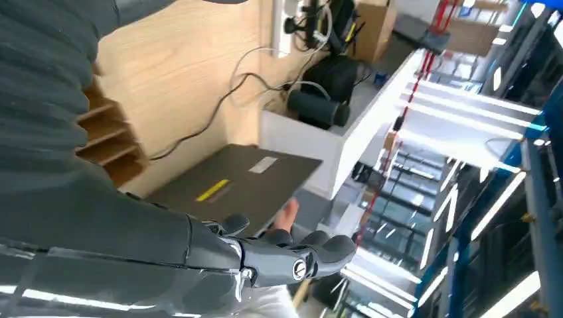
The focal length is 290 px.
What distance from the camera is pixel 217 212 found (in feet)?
1.573
